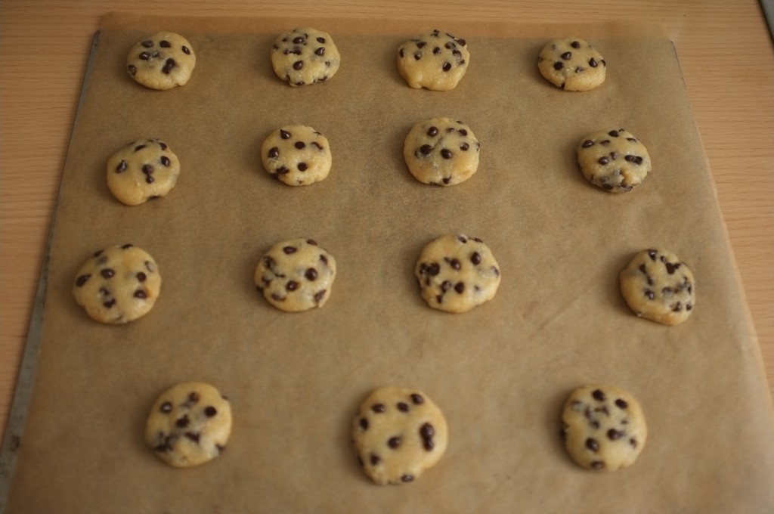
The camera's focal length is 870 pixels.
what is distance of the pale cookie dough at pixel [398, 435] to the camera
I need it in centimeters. 43.1 cm.
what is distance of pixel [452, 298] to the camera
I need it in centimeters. 46.2 cm.
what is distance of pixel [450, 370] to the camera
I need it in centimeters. 45.4 cm.
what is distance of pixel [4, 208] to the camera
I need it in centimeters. 49.0 cm.
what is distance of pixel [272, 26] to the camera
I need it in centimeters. 54.9 cm.
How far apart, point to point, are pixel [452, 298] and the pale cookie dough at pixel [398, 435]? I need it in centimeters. 7.9 cm.
